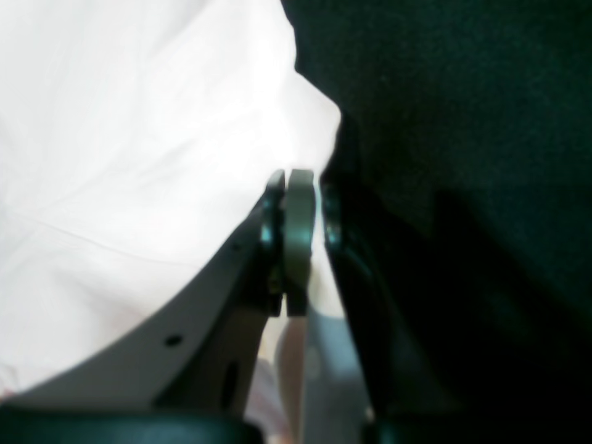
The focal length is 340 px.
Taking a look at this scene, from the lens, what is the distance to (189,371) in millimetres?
53

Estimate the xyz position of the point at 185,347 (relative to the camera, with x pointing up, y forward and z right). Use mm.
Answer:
(-21, 57, -18)

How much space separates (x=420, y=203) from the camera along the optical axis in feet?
0.326

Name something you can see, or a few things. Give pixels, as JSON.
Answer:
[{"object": "shirt", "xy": [130, 155]}]

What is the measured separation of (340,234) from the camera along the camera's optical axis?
0.305ft

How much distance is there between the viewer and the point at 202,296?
2.75 inches

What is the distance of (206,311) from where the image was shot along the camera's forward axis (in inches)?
2.59

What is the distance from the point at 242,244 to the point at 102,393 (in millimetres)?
45

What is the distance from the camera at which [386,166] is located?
0.101 meters

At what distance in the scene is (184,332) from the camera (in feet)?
0.199

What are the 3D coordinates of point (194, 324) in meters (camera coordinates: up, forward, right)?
(-0.019, 0.062, -0.018)

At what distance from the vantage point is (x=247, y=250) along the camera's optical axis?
0.278 feet
